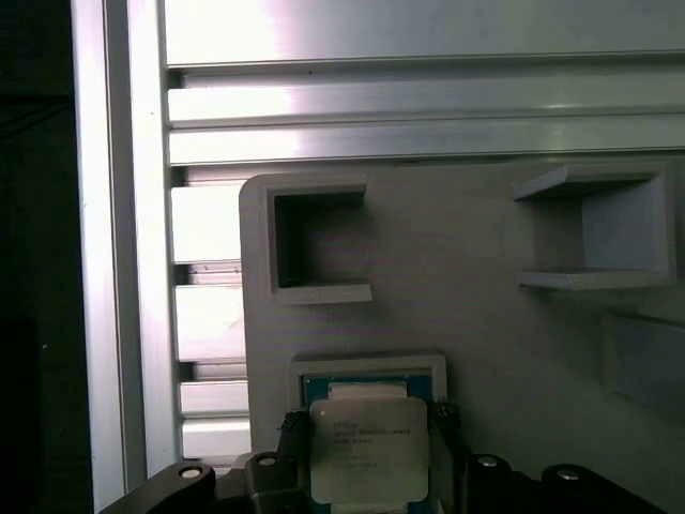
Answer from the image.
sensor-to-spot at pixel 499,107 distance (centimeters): 17.3
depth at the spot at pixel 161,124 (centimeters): 17.1
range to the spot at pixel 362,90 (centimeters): 17.3
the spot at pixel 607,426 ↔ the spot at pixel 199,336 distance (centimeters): 16.8
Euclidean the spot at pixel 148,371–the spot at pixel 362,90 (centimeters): 14.5
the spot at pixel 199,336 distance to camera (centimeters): 17.3
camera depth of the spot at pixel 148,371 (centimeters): 17.3
